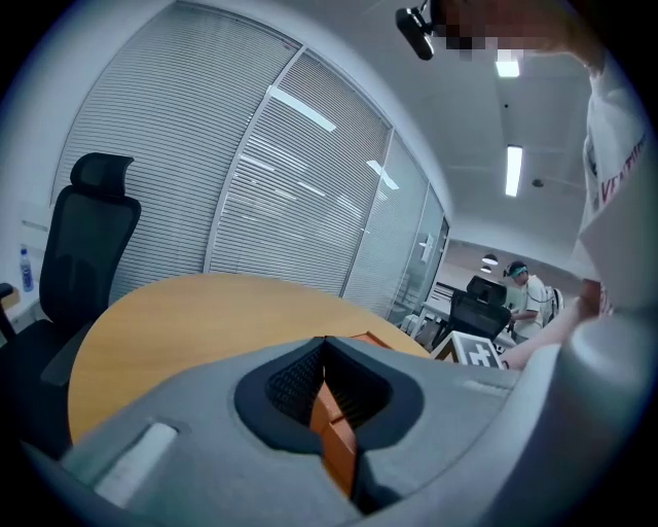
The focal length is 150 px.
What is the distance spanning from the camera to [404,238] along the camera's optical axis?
6.203 ft

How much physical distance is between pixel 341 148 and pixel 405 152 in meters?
1.025

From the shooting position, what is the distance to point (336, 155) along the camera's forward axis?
1.013 metres

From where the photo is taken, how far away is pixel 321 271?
1.224 m

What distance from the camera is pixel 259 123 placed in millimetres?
665

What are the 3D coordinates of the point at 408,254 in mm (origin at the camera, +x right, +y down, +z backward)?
(1164, -98, -2073)

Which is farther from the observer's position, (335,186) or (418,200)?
(418,200)

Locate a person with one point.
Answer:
[524,293]

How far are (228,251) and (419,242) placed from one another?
2481 mm

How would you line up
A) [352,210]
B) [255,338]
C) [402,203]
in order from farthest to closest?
[402,203], [352,210], [255,338]

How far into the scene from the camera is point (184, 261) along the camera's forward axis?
0.658m

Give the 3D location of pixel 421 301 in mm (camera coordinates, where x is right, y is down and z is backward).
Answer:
(2108, 891, -3135)

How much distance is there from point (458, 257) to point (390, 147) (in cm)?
441.6

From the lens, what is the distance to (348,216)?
123.1 centimetres

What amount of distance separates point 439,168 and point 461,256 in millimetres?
3108

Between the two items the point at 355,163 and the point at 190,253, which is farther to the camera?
the point at 355,163

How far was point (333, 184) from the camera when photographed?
106.9cm

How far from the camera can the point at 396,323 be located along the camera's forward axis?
8.411 ft
